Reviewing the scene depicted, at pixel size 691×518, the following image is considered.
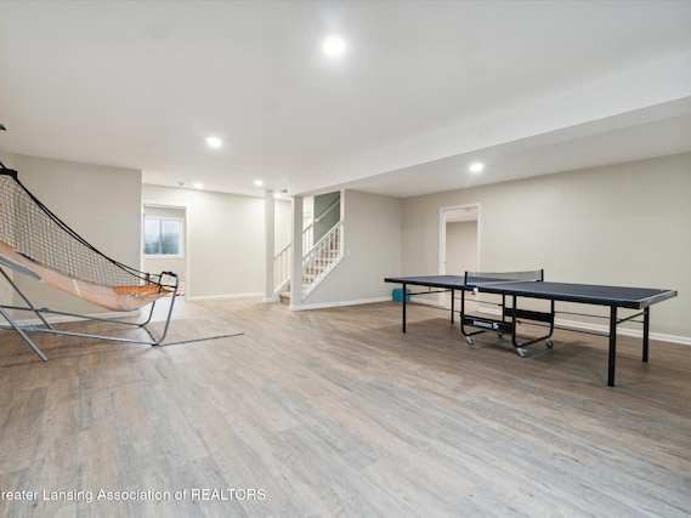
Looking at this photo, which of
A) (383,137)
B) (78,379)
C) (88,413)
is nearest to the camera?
(88,413)

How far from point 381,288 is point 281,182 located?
3.43 m

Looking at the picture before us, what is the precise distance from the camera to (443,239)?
7.51 metres

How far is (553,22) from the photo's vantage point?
6.47 feet

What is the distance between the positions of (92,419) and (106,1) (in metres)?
2.62

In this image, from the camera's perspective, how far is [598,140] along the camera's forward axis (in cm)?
395

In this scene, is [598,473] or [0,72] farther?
[0,72]

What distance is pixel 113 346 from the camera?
3.98 metres

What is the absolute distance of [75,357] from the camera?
3.52 meters

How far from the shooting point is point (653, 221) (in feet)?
15.6

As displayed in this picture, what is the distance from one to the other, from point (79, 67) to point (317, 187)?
145 inches

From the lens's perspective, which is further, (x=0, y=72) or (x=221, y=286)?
(x=221, y=286)

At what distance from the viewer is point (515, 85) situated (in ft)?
8.90

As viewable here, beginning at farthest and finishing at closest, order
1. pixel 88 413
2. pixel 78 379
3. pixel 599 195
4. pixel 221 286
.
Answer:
pixel 221 286, pixel 599 195, pixel 78 379, pixel 88 413

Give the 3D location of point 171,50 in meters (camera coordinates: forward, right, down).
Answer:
(2.26, -1.21, -1.45)

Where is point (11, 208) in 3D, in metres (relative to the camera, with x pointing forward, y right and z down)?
(4.71, -4.89, -0.75)

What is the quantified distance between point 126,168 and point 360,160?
4025 millimetres

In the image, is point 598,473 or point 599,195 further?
point 599,195

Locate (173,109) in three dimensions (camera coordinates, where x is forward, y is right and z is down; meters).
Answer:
(3.21, -1.71, -1.48)

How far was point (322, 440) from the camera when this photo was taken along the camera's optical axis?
2029 millimetres

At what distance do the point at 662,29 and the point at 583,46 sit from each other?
394 millimetres

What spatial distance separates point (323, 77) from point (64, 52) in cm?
185

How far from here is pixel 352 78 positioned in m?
2.62
